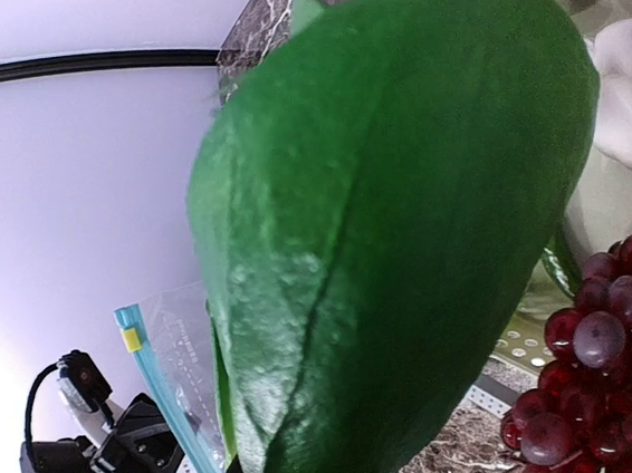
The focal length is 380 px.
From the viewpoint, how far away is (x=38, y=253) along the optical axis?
0.599 metres

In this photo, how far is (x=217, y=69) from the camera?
0.805 m

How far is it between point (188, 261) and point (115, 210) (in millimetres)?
182

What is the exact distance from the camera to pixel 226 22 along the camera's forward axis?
0.669 meters

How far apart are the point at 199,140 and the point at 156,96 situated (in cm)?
13.7

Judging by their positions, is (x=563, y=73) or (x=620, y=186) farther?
(x=620, y=186)

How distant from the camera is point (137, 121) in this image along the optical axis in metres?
0.714

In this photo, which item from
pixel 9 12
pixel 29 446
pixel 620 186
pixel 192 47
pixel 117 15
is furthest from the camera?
pixel 192 47

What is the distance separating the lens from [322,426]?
0.057 meters

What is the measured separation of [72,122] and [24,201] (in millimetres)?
188

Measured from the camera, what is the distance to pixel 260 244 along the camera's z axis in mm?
54

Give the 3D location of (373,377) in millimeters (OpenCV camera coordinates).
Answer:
(9, 22, 57)

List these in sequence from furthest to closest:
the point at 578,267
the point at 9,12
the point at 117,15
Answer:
the point at 117,15
the point at 9,12
the point at 578,267

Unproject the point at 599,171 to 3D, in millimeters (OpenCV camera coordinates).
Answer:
(164, -38, 178)

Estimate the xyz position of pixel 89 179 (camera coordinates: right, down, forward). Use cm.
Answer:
(-44.6, -11.5, 66.1)

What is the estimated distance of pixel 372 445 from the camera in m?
0.061

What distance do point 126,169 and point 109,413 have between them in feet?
1.775

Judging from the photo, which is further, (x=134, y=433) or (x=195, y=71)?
(x=195, y=71)

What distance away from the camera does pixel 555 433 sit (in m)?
0.103

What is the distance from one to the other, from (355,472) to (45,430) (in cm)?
82.4

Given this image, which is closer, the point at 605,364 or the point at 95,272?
the point at 605,364

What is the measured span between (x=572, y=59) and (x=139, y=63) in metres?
0.842

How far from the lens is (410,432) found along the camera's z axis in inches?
2.57
